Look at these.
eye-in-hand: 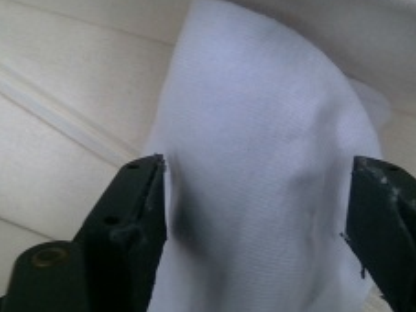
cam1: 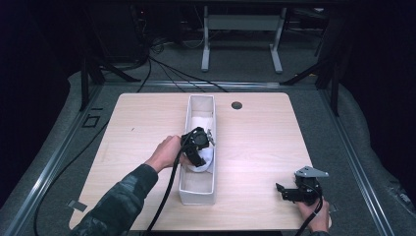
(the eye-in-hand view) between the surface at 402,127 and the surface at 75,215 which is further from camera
the surface at 75,215
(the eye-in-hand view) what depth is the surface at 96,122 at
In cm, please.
about 17.4 cm
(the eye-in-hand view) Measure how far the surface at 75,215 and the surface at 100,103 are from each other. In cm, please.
about 5.0 cm
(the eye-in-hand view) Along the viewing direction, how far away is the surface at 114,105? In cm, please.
about 17.3 cm
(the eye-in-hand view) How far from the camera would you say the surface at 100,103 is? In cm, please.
about 17.4 cm
